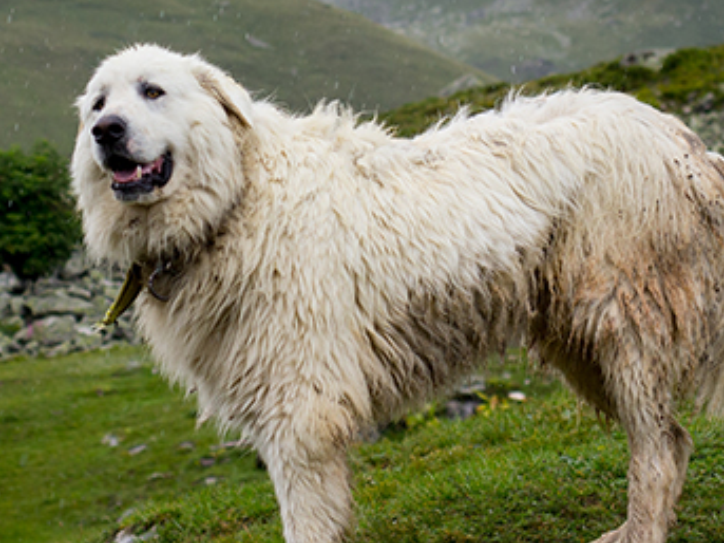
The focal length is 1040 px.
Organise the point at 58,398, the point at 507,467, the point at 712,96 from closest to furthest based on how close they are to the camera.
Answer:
1. the point at 507,467
2. the point at 58,398
3. the point at 712,96

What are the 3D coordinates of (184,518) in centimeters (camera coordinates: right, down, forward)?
(-205, 286, 1179)

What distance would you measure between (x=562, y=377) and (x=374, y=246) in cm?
206

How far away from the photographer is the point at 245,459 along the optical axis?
730 inches

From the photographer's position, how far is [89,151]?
6.76 m

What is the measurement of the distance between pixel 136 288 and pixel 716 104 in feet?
140

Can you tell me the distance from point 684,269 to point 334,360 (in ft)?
8.20

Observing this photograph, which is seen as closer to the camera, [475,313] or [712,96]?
[475,313]

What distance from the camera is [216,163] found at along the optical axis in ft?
22.4

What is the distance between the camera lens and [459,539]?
8.46 metres

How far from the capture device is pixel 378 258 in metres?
6.90

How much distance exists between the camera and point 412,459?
12.6 m

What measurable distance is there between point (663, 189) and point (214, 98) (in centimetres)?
307

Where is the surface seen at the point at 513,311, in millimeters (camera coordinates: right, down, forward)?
(1008, 276, 7348)

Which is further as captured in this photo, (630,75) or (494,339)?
(630,75)

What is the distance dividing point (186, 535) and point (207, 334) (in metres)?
4.98

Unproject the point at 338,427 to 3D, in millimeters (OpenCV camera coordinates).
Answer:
(-157, 976, 6525)

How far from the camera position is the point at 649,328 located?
7239mm

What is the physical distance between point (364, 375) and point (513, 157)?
1.83 metres

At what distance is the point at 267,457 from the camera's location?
656 centimetres

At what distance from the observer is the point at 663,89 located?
47733 millimetres

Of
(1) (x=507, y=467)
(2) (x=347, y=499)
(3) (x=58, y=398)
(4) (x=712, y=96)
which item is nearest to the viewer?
(2) (x=347, y=499)

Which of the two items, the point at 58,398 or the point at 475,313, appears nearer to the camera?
the point at 475,313
